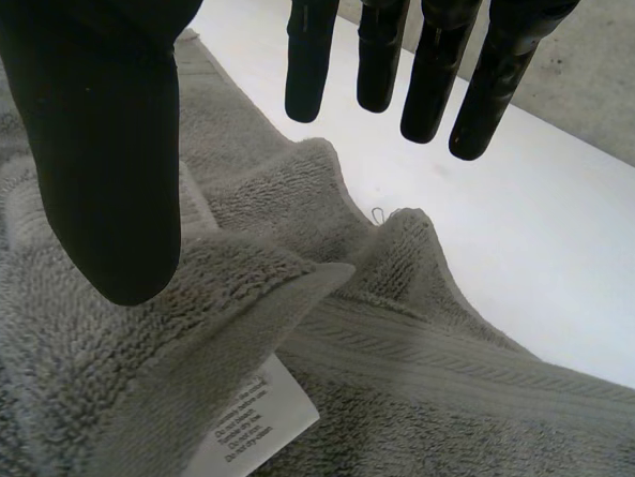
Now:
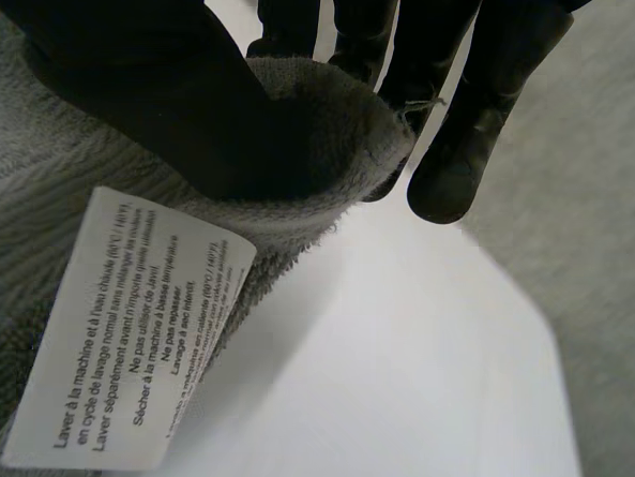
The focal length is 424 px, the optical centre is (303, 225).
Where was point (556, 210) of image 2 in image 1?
out of view
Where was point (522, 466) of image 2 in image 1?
out of view
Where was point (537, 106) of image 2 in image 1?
out of view
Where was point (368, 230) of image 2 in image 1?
[631, 231]
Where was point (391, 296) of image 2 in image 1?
out of view
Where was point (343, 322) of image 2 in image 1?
out of view
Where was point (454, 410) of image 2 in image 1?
out of view
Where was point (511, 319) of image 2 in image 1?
out of view
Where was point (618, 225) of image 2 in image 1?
out of view
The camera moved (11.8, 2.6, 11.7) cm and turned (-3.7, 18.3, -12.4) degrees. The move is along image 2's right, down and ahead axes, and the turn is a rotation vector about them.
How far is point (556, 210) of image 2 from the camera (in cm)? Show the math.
In image 1: out of view, so can't triangulate
Estimated depth ≈ 52.7 cm
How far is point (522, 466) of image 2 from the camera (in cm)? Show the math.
In image 1: out of view, so can't triangulate
Estimated depth ≈ 30.6 cm
